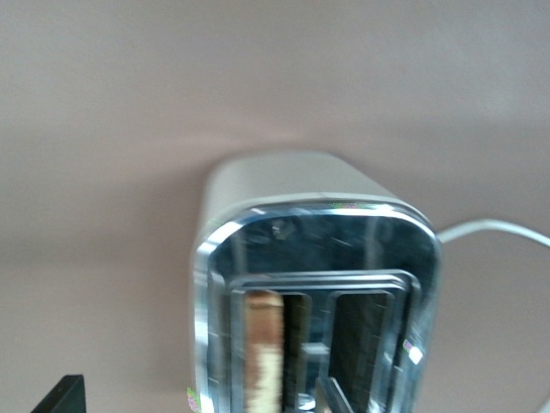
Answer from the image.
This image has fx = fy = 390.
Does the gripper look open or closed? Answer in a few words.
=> It looks open
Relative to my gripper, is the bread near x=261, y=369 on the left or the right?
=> Right
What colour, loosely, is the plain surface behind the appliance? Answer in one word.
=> grey
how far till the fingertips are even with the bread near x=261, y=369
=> 9.0 cm
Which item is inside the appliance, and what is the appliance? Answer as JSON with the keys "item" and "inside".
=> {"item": "slice of bread", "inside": "toaster"}
